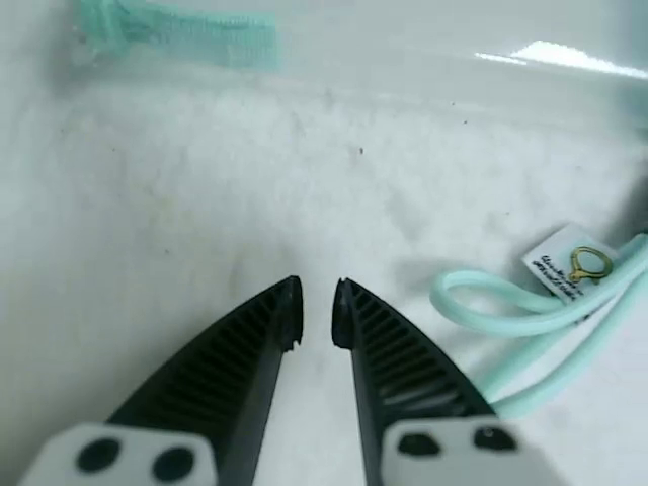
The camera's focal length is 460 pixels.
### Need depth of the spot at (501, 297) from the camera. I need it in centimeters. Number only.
18.2

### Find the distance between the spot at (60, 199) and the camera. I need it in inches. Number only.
6.7

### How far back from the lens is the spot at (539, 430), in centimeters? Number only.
17.7

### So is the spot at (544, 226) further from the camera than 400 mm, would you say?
no

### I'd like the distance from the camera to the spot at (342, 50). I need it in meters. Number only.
0.190

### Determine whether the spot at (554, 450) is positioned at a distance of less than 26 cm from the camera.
yes

